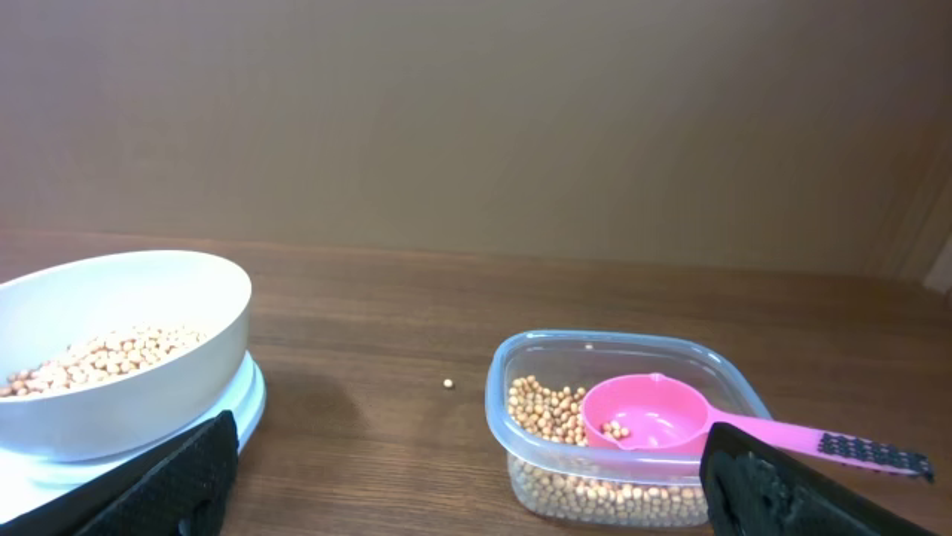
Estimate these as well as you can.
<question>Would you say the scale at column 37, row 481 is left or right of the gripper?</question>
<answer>left</answer>
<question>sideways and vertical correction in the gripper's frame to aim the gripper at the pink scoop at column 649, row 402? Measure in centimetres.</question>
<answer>11.5 to the right and 13.9 down</answer>
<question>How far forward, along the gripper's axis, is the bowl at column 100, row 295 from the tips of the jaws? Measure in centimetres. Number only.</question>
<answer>23.4</answer>
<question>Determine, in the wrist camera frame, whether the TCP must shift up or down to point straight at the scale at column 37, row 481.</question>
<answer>down</answer>
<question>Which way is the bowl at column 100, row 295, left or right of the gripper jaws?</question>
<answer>left</answer>
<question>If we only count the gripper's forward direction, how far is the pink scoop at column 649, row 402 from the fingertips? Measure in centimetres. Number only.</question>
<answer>17.7</answer>
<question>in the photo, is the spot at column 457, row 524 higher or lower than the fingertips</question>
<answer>lower</answer>
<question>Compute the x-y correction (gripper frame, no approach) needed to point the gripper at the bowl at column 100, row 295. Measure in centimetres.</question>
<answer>27.2 to the left and 9.2 down</answer>
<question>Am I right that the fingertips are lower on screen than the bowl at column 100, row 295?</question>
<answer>yes</answer>
